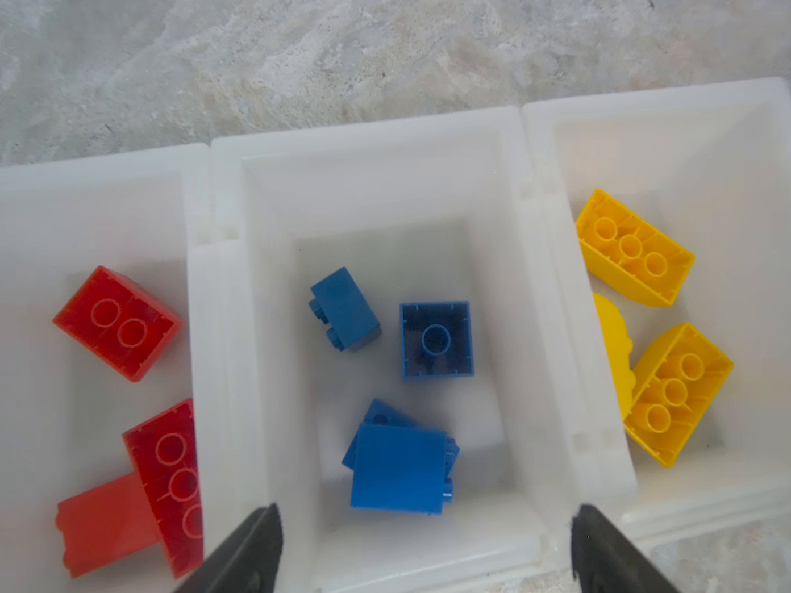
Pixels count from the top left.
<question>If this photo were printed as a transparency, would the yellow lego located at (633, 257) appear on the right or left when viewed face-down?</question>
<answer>left</answer>
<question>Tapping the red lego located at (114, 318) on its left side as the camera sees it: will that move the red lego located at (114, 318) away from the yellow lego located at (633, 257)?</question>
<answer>no</answer>
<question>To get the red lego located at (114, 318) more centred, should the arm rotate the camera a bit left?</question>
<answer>yes</answer>
